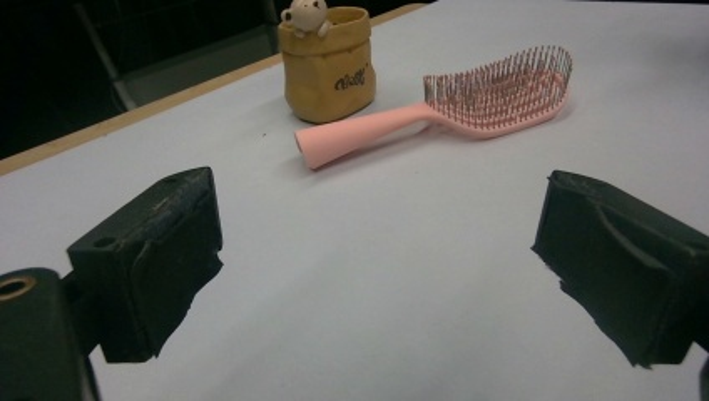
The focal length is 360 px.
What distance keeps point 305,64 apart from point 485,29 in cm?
30.6

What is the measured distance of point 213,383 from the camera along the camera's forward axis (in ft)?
0.498

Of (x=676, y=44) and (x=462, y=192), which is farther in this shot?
(x=676, y=44)

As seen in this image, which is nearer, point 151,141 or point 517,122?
point 517,122

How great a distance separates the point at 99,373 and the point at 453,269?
0.559 feet

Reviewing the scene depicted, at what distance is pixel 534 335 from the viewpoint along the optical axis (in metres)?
0.154

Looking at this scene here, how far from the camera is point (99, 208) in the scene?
26.2 centimetres

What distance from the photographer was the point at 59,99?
4.393 feet

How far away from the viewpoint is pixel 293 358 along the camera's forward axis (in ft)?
0.515

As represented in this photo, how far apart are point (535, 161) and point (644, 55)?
231 millimetres

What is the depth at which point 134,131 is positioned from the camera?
1.188 feet

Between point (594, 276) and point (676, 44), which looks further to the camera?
point (676, 44)

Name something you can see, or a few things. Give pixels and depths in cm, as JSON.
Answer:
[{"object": "brush", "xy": [435, 109], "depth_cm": 27.5}, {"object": "pouch", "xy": [330, 64], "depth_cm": 29.0}]

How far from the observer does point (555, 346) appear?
0.489 ft

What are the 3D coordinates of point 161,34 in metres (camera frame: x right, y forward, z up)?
(-0.826, 1.539, 0.713)

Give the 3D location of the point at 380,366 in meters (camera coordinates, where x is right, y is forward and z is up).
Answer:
(0.011, 0.150, -0.069)

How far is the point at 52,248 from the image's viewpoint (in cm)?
23.2

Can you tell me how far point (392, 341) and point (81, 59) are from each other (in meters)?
1.660
